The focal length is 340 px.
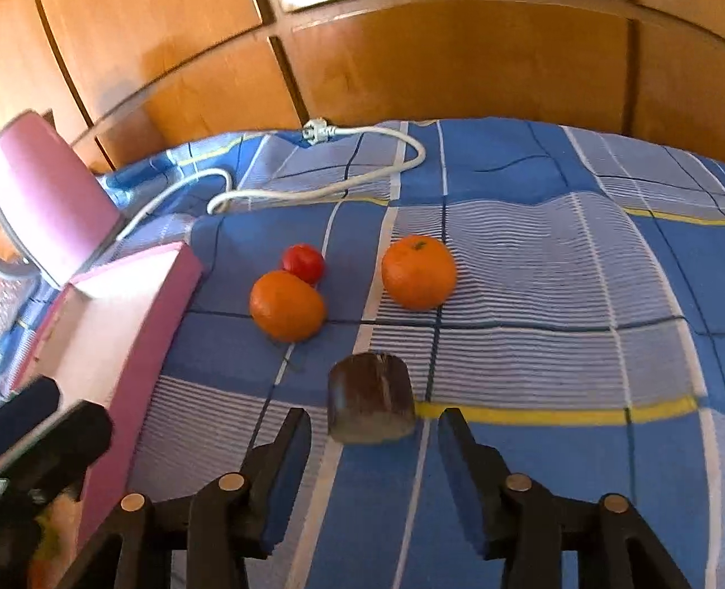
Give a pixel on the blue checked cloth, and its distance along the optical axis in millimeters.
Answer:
(577,326), 142 millimeters

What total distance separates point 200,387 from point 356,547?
11.9 cm

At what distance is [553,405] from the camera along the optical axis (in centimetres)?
12.2

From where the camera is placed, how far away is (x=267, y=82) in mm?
338

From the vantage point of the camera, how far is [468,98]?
1.026 ft

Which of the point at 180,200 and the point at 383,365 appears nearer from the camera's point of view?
the point at 383,365

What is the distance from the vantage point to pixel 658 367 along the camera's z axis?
0.11 m

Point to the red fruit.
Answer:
(302, 264)

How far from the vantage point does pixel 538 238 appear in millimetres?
184

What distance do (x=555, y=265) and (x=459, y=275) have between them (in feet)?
0.18

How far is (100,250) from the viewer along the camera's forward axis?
1.088ft

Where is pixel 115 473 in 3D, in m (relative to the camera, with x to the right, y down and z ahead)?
(-0.130, 0.088, 0.125)

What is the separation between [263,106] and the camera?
36.2cm

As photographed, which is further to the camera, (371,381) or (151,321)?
(151,321)

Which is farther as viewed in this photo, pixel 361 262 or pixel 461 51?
pixel 461 51

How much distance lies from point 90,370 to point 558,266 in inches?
12.94

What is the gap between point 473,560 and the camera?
0.09m

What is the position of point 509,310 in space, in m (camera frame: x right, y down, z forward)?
(0.072, 0.007, 0.159)

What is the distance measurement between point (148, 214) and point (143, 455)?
326 millimetres
